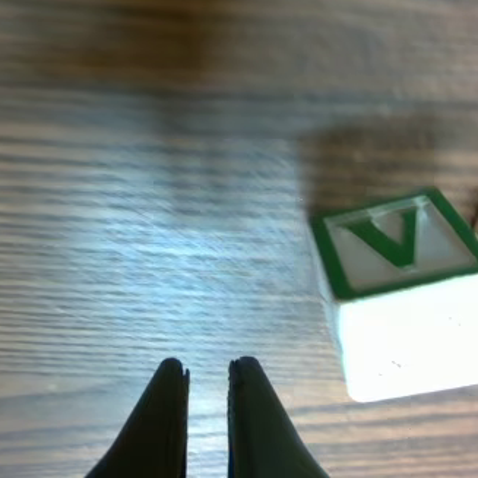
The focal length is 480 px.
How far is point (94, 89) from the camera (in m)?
0.094
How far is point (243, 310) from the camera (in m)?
0.127
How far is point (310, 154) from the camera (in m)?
0.102
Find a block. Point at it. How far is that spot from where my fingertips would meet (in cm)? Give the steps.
Where the fingertips would meet: pixel (196, 384), depth ≈ 9.5 cm
Block: pixel (410, 272), depth ≈ 8.8 cm
Ahead = object depth - fingertip depth = 8.8 - 9.5 = -0.7 cm
Right of the fingertips ≈ 3.9 cm
Down from the fingertips ≈ -2.3 cm
Straight-line distance = √(ahead² + right² + down²) = √((-0.7)² + 3.9² + (-2.3)²) = 4.6 cm
